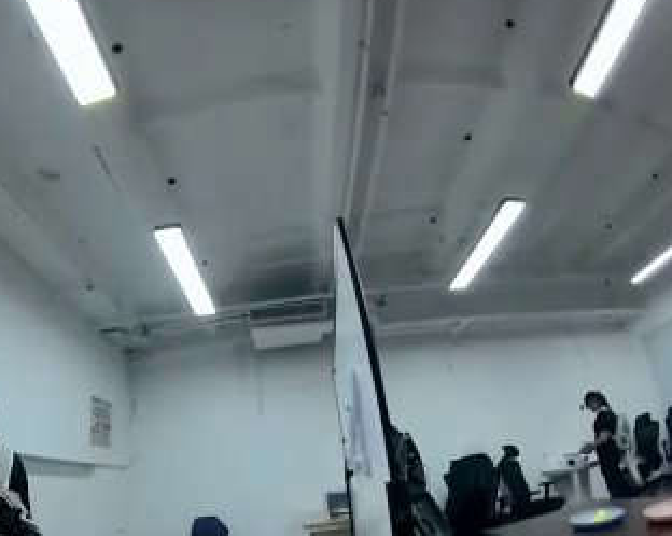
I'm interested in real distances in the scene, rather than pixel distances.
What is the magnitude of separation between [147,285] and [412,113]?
2946 millimetres

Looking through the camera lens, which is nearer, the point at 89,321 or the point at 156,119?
the point at 156,119

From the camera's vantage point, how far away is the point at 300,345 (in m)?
4.137

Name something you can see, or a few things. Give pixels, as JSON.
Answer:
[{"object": "whiteboard", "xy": [360, 418]}]

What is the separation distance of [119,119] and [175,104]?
1.234ft

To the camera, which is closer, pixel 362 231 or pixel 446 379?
pixel 362 231

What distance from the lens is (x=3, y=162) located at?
1651 millimetres

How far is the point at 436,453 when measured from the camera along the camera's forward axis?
3.356 meters

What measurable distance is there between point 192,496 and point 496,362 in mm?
4210

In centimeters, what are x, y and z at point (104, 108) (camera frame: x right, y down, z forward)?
(-136.6, -112.8, 178.7)

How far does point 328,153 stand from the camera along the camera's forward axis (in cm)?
256.8

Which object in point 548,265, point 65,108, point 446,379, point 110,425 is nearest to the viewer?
point 65,108

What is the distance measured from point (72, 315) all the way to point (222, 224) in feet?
6.118

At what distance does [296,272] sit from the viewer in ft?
12.317

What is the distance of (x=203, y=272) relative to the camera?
3.366 metres

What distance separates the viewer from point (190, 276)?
2440 mm

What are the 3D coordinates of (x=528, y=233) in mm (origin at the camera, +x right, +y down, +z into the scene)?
(2415, -534, 4154)

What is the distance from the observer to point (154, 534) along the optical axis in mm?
2456
